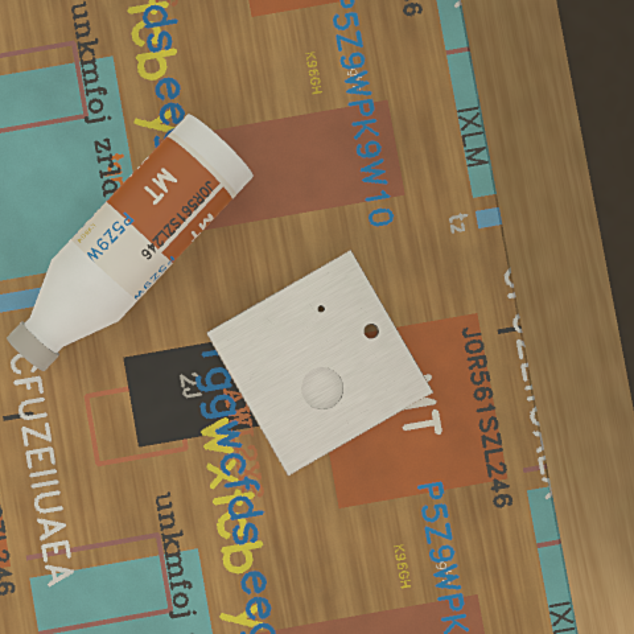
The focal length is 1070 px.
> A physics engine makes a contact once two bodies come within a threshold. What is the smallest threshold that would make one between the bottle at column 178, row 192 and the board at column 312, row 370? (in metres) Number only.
0.045
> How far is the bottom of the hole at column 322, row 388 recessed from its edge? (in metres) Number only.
0.006
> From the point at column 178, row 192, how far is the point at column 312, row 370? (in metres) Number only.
0.140
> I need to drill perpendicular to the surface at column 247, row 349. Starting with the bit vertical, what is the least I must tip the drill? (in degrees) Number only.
0
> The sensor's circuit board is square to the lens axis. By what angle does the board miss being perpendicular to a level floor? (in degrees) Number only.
86
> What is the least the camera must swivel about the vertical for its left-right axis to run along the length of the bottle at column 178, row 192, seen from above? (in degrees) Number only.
47
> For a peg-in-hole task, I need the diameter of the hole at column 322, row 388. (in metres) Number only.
0.026
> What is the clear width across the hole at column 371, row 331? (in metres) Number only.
0.009
